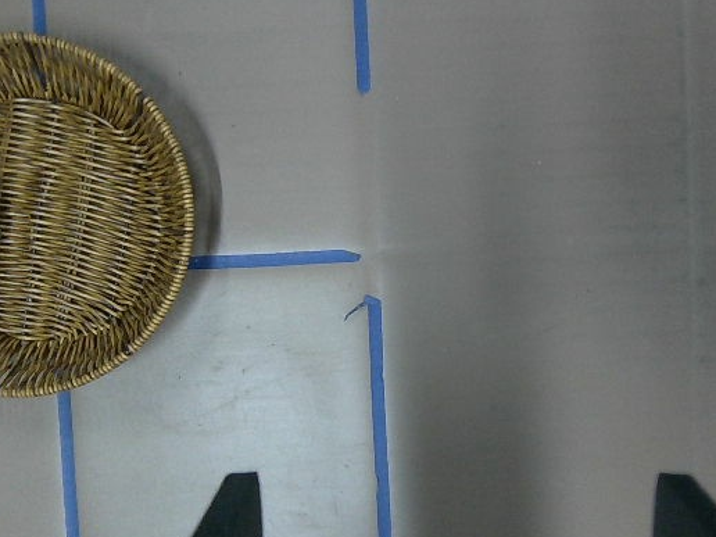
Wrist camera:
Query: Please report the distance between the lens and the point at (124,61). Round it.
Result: 49 centimeters
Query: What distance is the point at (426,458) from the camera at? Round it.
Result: 48 centimeters
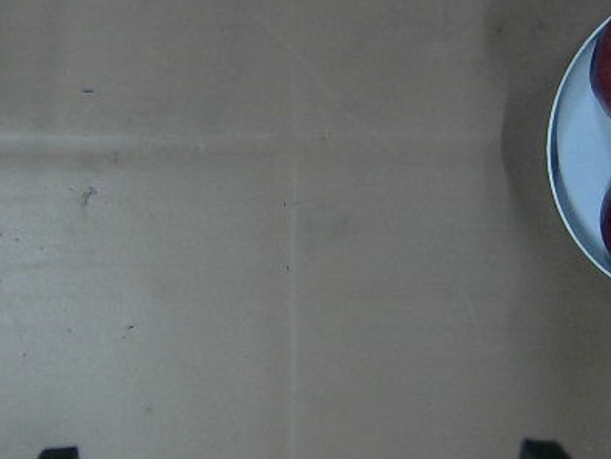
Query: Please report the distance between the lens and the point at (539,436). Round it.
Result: 45 centimeters
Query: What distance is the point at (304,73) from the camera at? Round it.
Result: 41 centimeters
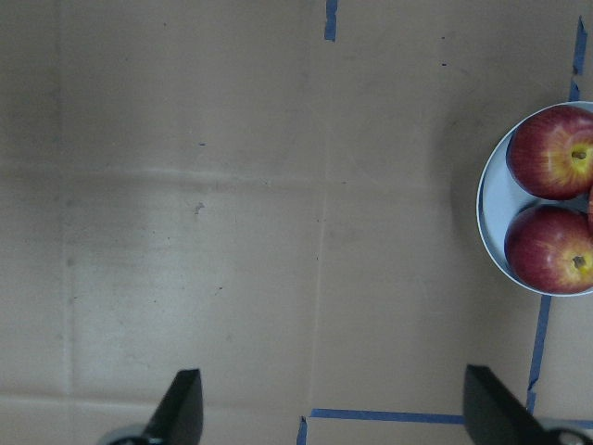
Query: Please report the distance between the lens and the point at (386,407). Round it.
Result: 44 centimeters
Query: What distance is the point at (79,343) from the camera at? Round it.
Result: 43 centimeters
